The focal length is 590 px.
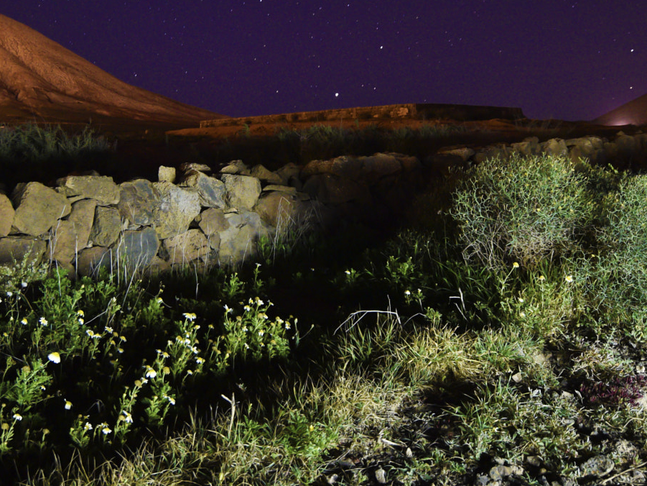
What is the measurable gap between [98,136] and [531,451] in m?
5.53

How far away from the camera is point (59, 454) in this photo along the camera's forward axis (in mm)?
2631

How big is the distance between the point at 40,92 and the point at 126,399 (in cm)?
3302

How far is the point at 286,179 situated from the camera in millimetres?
6094

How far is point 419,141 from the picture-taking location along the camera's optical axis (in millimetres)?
8850

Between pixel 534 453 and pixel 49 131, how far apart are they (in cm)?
481

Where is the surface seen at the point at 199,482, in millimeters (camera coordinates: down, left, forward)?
(927, 514, 2454)

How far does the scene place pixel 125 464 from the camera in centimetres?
236

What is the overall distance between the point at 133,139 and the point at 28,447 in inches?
225

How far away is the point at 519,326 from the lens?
3.86 metres

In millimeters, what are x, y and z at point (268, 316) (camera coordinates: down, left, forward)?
(501, 431, 4320)

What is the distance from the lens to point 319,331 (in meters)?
4.09

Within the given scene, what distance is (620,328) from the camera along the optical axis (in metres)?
4.06

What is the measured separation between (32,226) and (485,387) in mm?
3180

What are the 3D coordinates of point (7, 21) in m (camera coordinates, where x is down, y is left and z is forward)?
(-15.44, 22.22, 36.66)

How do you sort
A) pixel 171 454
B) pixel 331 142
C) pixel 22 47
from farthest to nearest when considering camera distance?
1. pixel 22 47
2. pixel 331 142
3. pixel 171 454

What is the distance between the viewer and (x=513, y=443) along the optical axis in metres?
2.92

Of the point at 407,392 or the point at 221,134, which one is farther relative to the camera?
the point at 221,134

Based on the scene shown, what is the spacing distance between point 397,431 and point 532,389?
2.70 feet

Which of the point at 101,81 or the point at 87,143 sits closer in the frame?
the point at 87,143

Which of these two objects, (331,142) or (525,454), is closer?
(525,454)

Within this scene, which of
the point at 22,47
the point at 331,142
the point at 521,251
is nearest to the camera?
the point at 521,251

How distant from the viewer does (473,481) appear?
268 cm
